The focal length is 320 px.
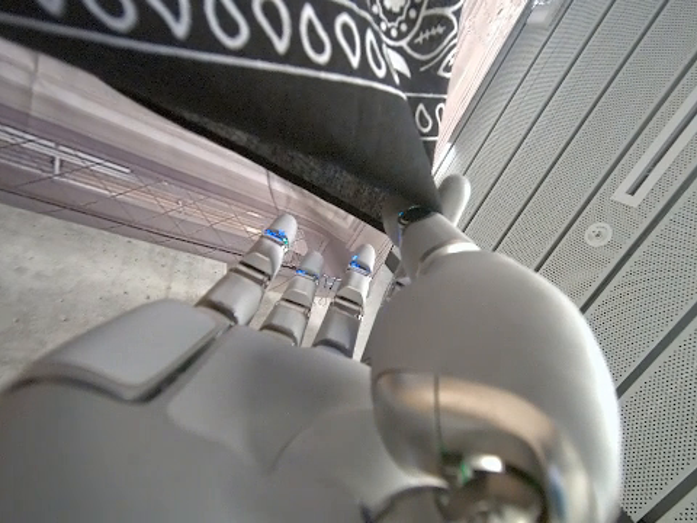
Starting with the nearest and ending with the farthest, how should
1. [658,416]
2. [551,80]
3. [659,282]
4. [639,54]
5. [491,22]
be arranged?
[491,22] → [658,416] → [659,282] → [639,54] → [551,80]

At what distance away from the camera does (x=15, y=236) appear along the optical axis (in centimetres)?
58.0

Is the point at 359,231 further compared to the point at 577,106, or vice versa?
the point at 577,106

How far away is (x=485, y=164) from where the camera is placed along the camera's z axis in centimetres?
144.9

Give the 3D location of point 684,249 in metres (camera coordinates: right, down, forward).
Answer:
(0.882, -0.029, 0.797)

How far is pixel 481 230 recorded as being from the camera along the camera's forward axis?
135.0 centimetres

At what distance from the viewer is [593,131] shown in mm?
1093

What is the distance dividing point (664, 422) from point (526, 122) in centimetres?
108.3

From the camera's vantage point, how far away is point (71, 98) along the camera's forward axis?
477mm

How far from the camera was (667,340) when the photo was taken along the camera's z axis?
2.512 feet

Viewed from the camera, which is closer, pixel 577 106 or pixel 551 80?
pixel 577 106

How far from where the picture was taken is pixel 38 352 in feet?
1.448

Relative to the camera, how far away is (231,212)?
0.620 meters

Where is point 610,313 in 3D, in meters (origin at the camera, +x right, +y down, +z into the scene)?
(0.757, 0.138, 0.884)

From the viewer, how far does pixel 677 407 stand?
2.341 ft

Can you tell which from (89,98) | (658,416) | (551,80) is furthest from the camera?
(551,80)

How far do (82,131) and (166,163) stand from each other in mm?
106

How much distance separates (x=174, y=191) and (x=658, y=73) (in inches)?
55.55

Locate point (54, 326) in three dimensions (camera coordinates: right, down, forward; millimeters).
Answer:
(-418, 86, 484)

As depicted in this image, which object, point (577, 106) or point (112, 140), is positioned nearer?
point (112, 140)

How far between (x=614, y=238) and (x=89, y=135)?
1.268 metres

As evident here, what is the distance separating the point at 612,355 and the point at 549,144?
0.750 m

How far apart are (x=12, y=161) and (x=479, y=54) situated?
730 mm
